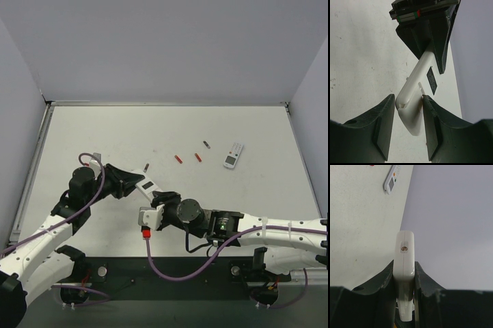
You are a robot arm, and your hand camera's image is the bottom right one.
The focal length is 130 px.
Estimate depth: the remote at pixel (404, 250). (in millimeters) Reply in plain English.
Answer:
The z-distance from the camera to the remote at pixel (404, 250) is 110 mm.
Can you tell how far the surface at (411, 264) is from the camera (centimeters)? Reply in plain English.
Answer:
Relative to the camera, the surface at (411, 264) sits at a depth of 10.3 cm.
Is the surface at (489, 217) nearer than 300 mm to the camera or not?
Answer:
no
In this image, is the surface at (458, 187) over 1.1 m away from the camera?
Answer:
no
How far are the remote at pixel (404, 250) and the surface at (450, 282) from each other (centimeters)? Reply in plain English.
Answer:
The distance separating the remote at pixel (404, 250) and the surface at (450, 282) is roughly 77.4 cm.
